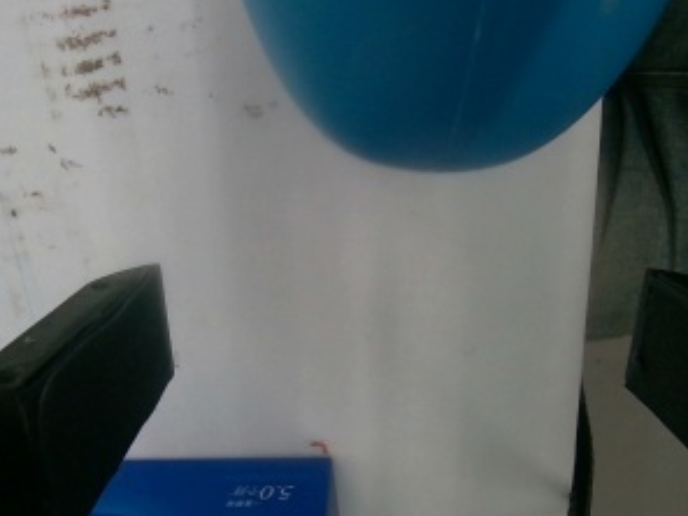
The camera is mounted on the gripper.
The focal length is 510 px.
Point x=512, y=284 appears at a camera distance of 26 cm.
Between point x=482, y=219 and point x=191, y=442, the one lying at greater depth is point x=191, y=442.
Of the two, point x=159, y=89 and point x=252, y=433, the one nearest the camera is point x=159, y=89.
